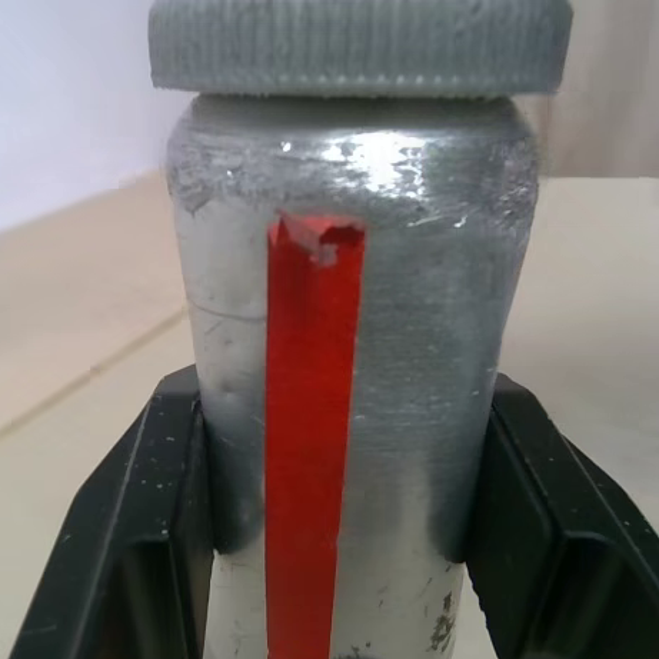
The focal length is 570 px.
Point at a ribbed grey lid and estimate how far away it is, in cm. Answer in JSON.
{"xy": [358, 42], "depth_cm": 5.3}
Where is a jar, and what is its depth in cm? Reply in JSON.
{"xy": [388, 286], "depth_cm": 5.9}
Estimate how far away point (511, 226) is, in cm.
6.1
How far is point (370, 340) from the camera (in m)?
0.060
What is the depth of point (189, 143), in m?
0.063
